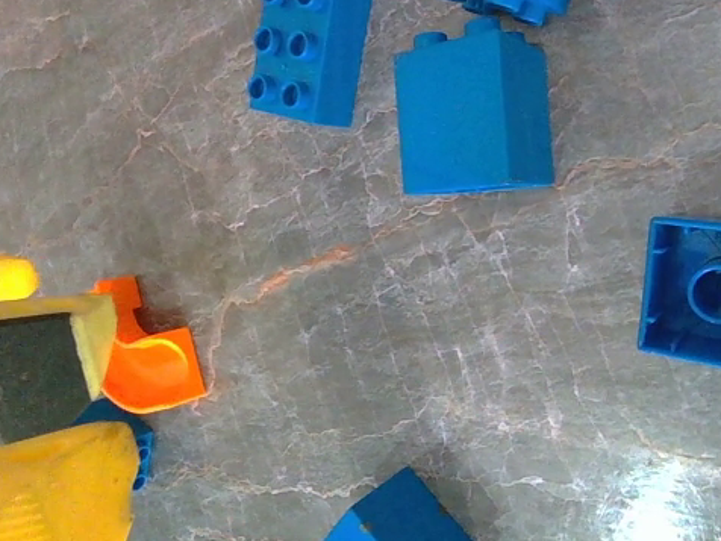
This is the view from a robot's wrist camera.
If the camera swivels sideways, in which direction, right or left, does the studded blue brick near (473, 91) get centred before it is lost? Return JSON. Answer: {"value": "right"}
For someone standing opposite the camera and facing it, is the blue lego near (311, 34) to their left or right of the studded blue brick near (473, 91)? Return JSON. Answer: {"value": "right"}
